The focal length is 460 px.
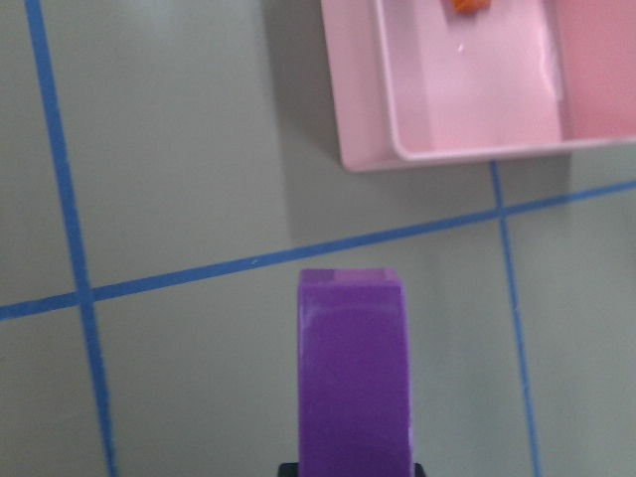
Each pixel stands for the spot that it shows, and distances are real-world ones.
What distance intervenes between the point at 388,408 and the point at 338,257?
293mm

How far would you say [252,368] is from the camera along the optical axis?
0.382m

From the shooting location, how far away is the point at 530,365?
49.8 cm

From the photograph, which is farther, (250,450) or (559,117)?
(559,117)

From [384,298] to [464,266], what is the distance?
0.366 meters

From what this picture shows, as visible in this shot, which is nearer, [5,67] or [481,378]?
[5,67]

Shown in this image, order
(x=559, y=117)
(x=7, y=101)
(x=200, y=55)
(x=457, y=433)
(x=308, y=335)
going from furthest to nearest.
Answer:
(x=559, y=117) → (x=457, y=433) → (x=200, y=55) → (x=7, y=101) → (x=308, y=335)

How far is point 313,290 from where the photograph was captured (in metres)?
0.129

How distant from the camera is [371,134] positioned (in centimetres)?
35.5

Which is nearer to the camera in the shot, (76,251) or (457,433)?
(76,251)

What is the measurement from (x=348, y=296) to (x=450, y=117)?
1.278 feet

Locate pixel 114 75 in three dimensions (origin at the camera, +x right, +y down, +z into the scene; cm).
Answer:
(-15.6, -12.7, 35.3)

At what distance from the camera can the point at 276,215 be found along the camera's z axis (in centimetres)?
39.6

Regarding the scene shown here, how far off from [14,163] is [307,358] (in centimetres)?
30.2

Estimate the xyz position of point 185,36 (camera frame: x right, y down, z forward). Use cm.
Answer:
(-10.8, -16.6, 37.5)

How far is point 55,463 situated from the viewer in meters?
0.326

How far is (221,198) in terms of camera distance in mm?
379

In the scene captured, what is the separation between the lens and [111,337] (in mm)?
343

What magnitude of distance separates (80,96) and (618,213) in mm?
590

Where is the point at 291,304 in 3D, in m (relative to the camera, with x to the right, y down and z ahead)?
(-0.023, 0.055, 0.398)

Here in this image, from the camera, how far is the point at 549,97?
1.716ft

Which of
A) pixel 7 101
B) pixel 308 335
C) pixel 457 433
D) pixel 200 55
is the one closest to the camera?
pixel 308 335

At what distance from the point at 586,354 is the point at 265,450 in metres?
0.385
